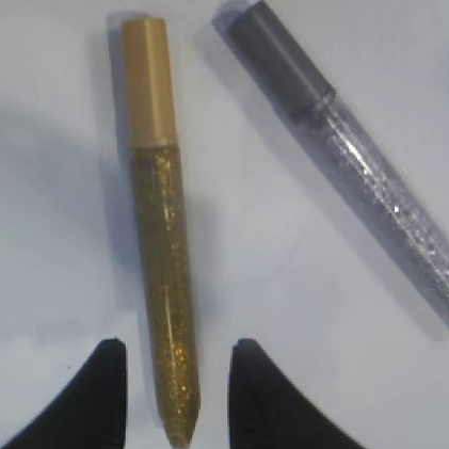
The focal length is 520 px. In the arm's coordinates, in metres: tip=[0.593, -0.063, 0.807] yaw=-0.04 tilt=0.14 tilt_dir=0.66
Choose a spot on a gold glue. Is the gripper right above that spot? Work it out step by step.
Gold glue: at (161, 236)
Where the gripper would land: (166, 314)
Error right in the picture ≈ -0.001 m
Error up in the picture ≈ 0.023 m
Picture right, in the arm's axes = (cos(yaw), sin(yaw)) = (cos(-0.04), sin(-0.04)) = (0.999, -0.040)
Picture up, in the arm's axes = (-sin(yaw), cos(yaw)) = (0.040, 0.999)
Move = error right * picture right + error up * picture up = -0.001 * (0.999, -0.040) + 0.023 * (0.040, 0.999) = (0.000, 0.023) m
Goal = tip + move = (0.593, -0.063) + (0.000, 0.023) = (0.593, -0.040) m
Length of the move = sqrt(0.000^2 + 0.023^2) = 0.023 m
Lined up (within 0.02 m)? 0.023 >= 0.02, so no
